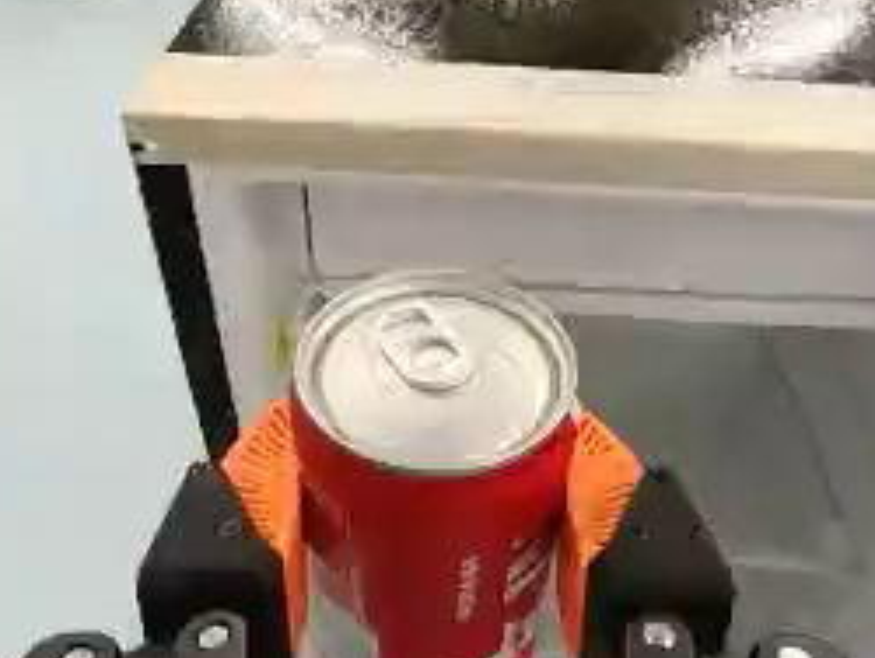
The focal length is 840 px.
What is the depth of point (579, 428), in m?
0.180
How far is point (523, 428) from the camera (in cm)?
16.8
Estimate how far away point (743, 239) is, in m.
0.352
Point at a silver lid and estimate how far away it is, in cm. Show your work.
Position in the image: (435, 372)
Edge pixels: (295, 374), (575, 374)
Span in pixels = 575 − 295 = 280 px
Actual span ≈ 5.9 cm
Distance = focal length × actual span ÷ span in pixels = 840 × 5.9 ÷ 280 = 17.7 cm
